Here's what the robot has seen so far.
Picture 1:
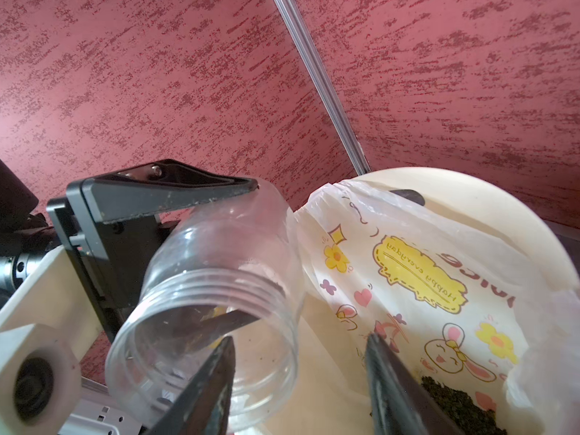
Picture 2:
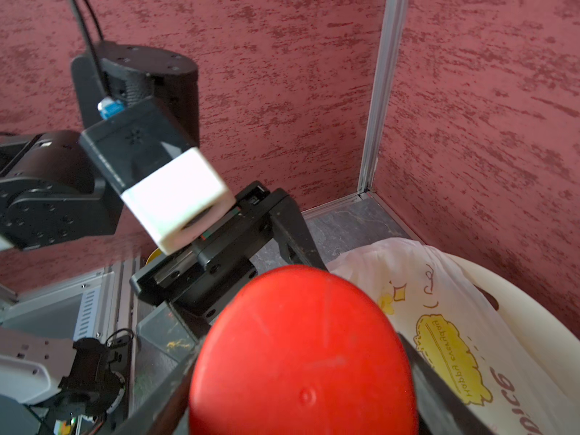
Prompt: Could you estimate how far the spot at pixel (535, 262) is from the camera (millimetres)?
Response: 422 mm

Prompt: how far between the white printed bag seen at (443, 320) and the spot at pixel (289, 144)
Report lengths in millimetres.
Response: 503 mm

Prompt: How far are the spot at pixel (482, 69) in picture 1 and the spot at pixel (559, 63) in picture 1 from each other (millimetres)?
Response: 88 mm

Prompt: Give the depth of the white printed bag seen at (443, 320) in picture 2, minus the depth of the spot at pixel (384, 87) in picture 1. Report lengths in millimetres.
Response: -249 mm

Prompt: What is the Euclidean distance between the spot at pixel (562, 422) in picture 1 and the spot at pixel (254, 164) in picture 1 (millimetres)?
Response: 680 mm

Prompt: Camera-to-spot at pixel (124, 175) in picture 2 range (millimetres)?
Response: 83 mm

